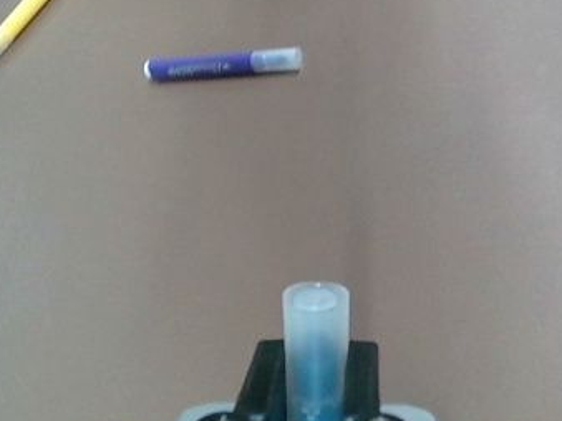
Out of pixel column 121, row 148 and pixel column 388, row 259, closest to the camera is pixel column 388, row 259.
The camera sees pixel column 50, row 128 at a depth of 21.4 inches.
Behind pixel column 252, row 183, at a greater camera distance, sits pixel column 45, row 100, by 4.9 inches.
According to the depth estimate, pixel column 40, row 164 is 20.9 inches from the camera.
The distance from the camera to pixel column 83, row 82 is 21.7 inches.
